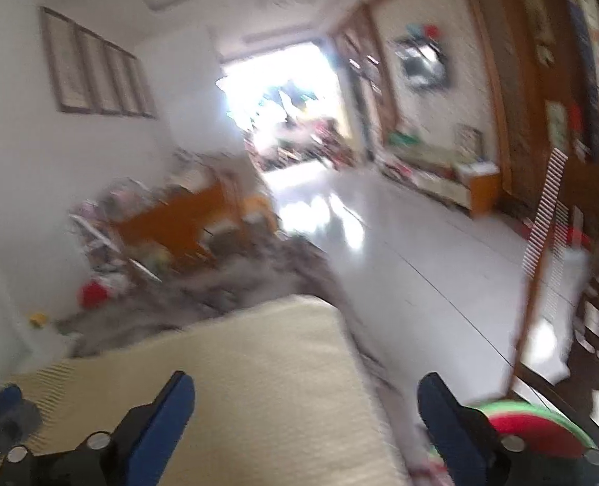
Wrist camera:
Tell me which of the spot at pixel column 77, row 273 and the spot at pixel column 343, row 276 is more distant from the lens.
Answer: the spot at pixel column 343, row 276
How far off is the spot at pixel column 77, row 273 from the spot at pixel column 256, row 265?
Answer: approx. 0.91 m
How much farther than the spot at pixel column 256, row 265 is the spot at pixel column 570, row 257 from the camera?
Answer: approx. 0.71 m
